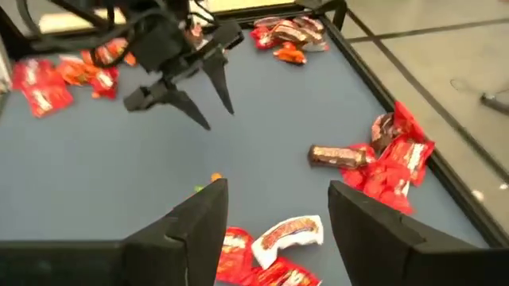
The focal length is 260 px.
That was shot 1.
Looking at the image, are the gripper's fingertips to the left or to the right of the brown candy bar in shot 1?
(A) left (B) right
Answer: (A)
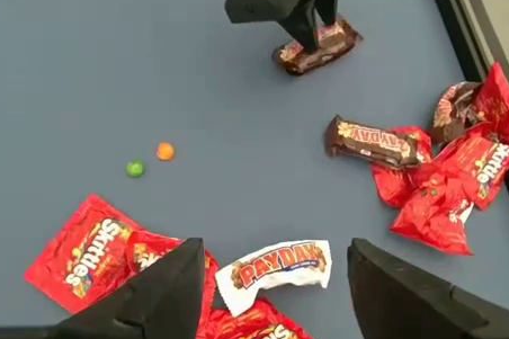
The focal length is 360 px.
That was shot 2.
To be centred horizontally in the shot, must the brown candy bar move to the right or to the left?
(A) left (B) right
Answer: (A)
